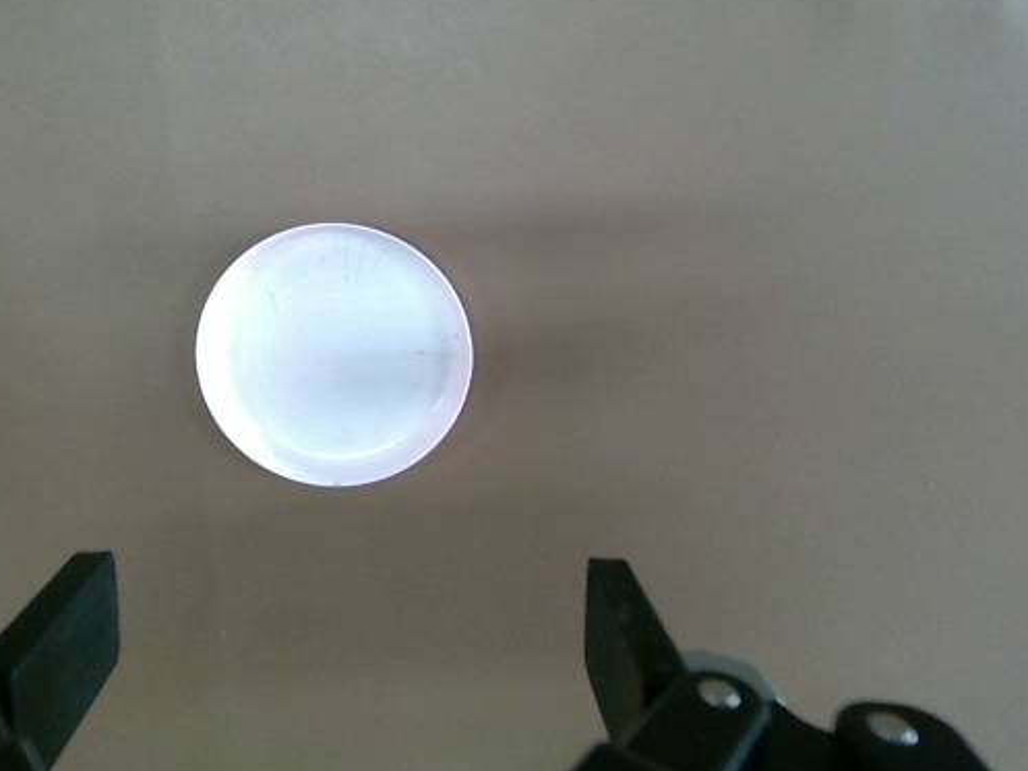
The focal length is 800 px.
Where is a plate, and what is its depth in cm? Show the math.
Position in the image: (331, 335)
Opposite edges: (197, 354), (472, 354)
Size in pixels = 472 − 197 = 275 px
Real size ≈ 18.5 cm
Depth = focal length × real size ÷ size in pixels = 800 × 18.5 ÷ 275 = 53.8 cm
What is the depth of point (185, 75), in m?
0.512
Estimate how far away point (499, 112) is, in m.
0.521
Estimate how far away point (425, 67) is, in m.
0.514
